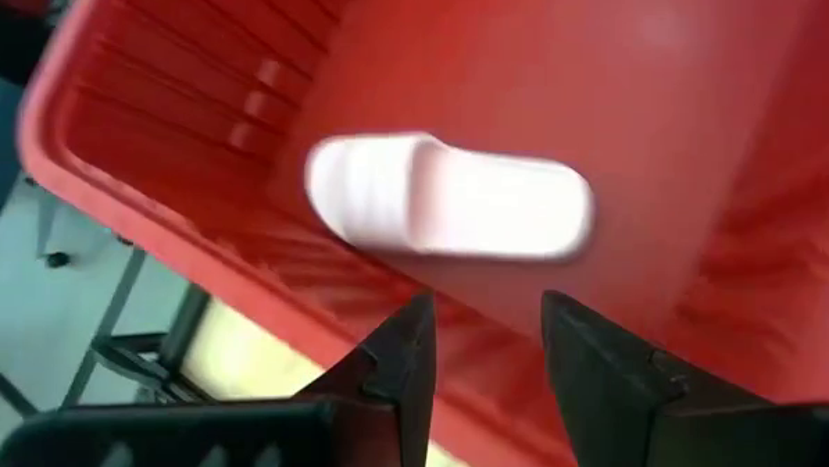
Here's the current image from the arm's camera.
Query: Were the flip-flop at (408,193) moved across to the gripper's other side, would it appear left of the gripper in the image?
Result: no
Query: If the image were rotated a full 360 degrees, which side would the bin at (692,82) be on, right or left?
Result: right
Query: To centre the bin at (692,82) by trimming the frame, which side should I trim, right or left?
Result: left
